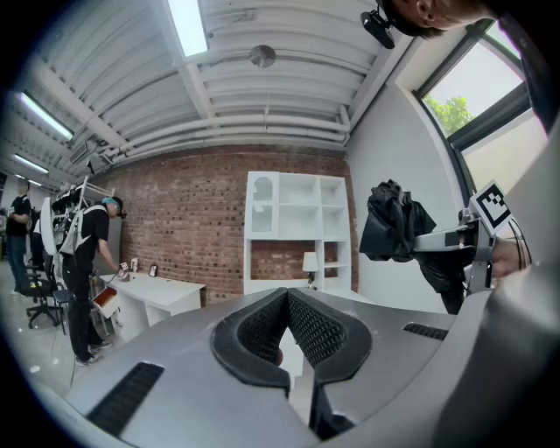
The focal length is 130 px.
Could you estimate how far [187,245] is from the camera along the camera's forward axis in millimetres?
1352

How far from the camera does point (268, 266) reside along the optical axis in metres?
1.411

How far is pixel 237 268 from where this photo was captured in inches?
54.19

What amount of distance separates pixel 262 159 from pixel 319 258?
1372mm

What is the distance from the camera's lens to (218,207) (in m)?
1.456

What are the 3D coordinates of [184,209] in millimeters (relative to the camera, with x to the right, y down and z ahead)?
(-1248, -169, 1408)

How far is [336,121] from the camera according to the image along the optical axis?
4.925 feet

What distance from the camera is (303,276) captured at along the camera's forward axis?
1.430 meters

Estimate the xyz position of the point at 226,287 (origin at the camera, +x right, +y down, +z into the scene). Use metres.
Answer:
(-0.657, 0.720, 1.327)

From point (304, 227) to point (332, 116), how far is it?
1.628 m

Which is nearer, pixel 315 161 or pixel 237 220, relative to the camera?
pixel 237 220

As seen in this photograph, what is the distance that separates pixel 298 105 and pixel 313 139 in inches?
19.45

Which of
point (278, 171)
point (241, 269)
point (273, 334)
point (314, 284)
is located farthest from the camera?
point (278, 171)

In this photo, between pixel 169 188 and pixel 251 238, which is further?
pixel 169 188

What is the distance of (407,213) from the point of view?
0.590ft

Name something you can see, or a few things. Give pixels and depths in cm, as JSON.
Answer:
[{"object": "umbrella", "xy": [394, 229], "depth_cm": 19.5}]

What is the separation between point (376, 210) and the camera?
0.223 meters

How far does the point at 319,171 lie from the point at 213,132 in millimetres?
1432
